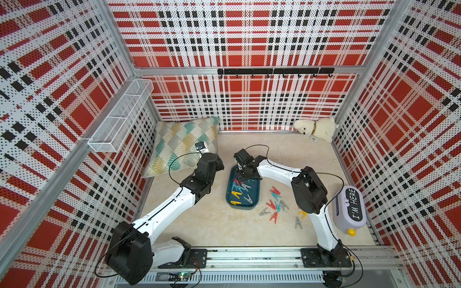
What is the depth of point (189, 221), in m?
0.856
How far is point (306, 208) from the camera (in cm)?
56.4
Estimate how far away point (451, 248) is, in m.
0.563
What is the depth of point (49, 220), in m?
0.522
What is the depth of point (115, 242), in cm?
41.6
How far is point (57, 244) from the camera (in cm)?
54.5
